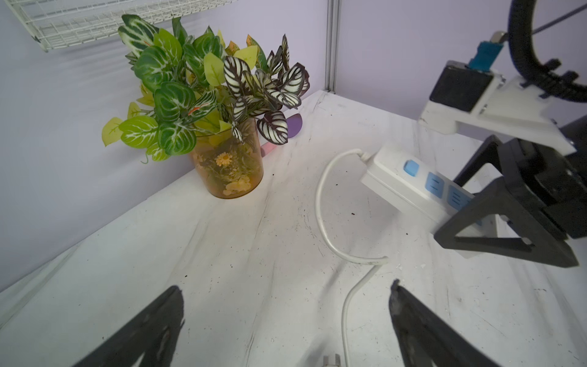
- Camera frame vertical offset sign from the gripper axis for the plant at pixel <171, 101>: up
- lens-to-plant at pixel <171, 101> distance: 24 cm
- the plant at pixel <171, 101> left or right of hand: left
